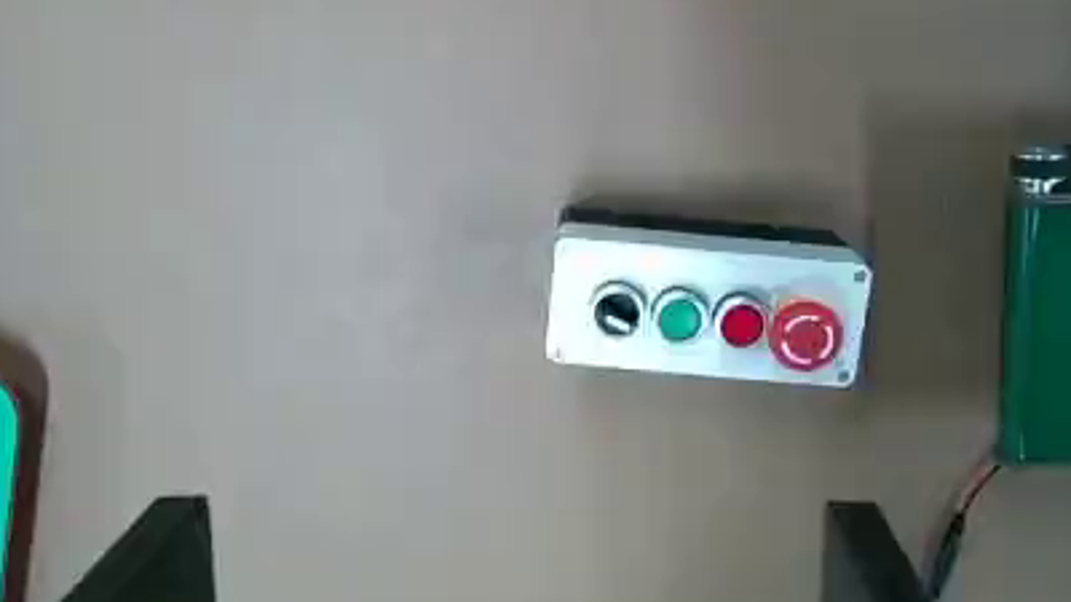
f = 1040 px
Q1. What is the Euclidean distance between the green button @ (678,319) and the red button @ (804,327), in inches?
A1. around 2.6 in

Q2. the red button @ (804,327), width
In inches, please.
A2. around 1.5 in

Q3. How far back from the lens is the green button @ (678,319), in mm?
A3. around 550 mm

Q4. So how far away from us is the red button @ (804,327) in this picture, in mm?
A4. around 544 mm

